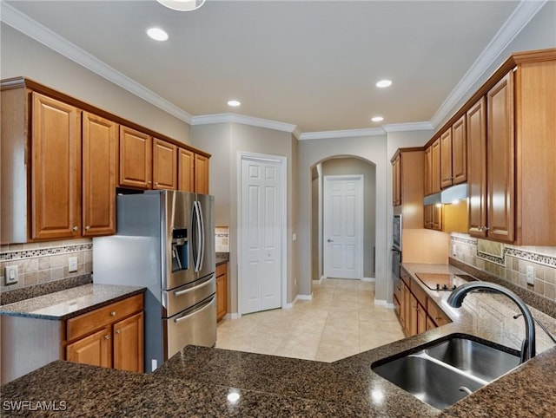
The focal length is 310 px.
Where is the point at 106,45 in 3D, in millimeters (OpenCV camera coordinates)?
(-1429, -1363, 2553)

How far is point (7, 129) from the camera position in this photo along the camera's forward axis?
1.95 metres

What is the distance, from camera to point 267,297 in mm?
4691

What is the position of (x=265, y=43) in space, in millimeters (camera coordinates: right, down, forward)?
(-104, -1361, 2521)

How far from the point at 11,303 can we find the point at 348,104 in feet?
12.4

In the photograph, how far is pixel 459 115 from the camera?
8.13ft

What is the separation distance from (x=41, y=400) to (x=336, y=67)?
120 inches

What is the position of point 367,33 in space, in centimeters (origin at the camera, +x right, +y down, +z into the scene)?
(69, -136, 237)

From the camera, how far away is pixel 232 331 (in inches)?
152

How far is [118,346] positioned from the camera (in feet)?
7.58

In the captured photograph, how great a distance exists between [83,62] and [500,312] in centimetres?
376

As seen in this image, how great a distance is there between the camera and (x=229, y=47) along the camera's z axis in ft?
8.43

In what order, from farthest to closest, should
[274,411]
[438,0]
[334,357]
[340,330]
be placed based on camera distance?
1. [340,330]
2. [334,357]
3. [438,0]
4. [274,411]

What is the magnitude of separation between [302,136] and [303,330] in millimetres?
3130

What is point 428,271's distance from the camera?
337cm

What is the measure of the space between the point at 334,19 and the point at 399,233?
283 cm

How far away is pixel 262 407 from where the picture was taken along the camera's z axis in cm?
66

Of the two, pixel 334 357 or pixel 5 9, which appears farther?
pixel 334 357

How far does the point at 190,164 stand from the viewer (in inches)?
145

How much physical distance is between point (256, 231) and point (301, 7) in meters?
3.07

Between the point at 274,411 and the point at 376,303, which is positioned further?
the point at 376,303

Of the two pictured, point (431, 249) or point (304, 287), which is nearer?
point (431, 249)

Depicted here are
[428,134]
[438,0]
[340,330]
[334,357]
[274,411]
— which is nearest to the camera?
[274,411]
